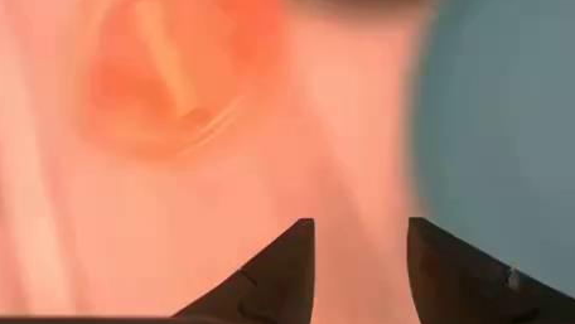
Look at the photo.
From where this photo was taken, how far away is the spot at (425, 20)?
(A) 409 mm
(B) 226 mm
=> (B)
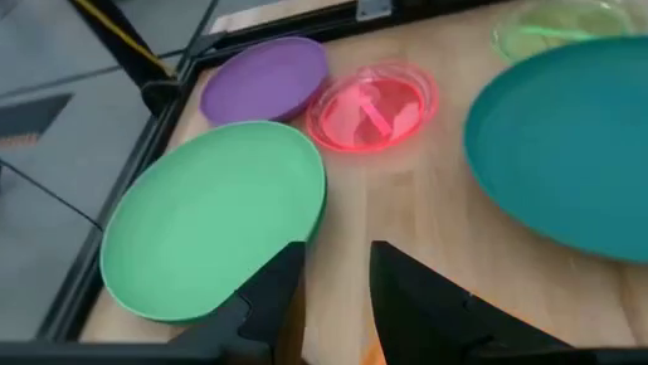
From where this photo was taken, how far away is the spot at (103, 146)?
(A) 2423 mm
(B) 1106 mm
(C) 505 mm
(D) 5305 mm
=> (A)
